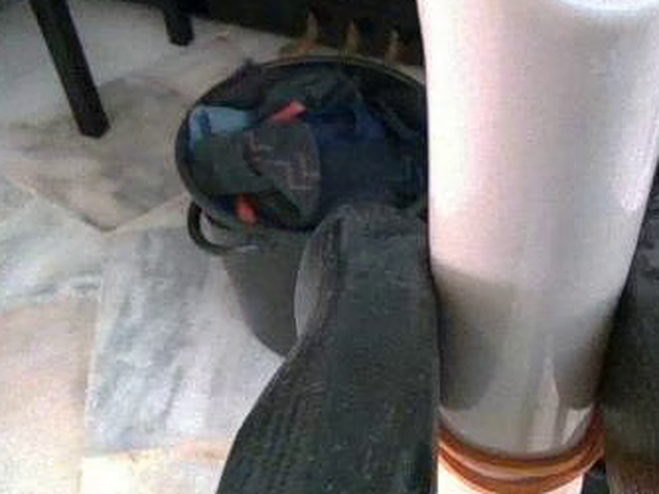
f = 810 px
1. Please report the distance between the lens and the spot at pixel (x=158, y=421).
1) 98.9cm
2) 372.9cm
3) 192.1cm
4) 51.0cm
1
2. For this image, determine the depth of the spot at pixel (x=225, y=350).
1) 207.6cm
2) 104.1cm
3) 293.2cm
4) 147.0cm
2
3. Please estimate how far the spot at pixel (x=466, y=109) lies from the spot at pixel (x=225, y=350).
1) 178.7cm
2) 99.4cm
2
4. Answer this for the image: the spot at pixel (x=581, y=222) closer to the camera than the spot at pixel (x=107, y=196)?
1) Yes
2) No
1
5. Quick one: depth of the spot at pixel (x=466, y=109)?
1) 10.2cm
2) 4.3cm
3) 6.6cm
3
